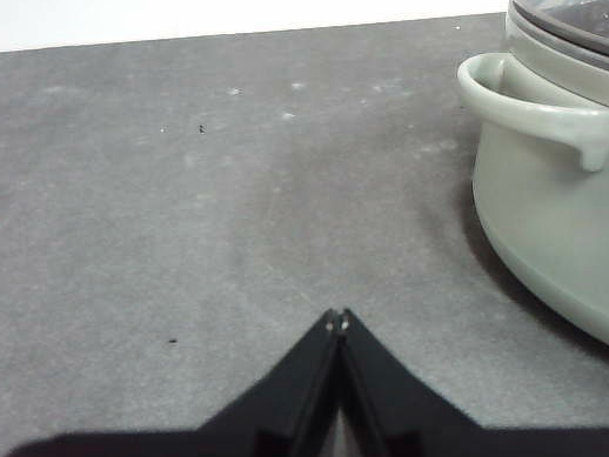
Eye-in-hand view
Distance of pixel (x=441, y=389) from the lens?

About 9.6 inches.

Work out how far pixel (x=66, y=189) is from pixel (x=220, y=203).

About 4.7 inches.

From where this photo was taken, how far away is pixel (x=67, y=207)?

About 15.2 inches.

